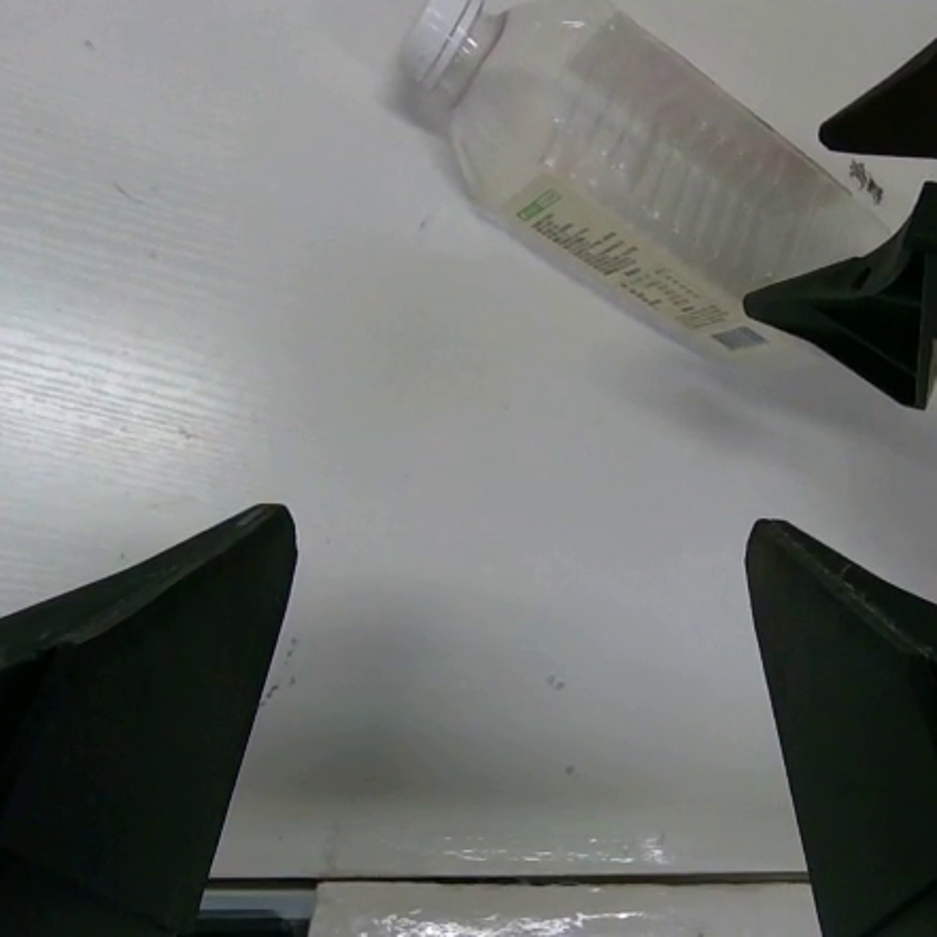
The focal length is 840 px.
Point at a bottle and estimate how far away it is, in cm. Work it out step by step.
Pixel: (634, 166)
Endpoints: (571, 273), (717, 85)
Size in the image = √((717 − 571)² + (273 − 85)²) = 238 px
Physical size ≈ 10.2 cm
Distance = focal length × physical size ÷ size in the image = 840 × 10.2 ÷ 238 = 36.0 cm
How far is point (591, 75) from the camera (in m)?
0.325
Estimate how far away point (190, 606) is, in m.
0.109
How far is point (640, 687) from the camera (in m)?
0.393
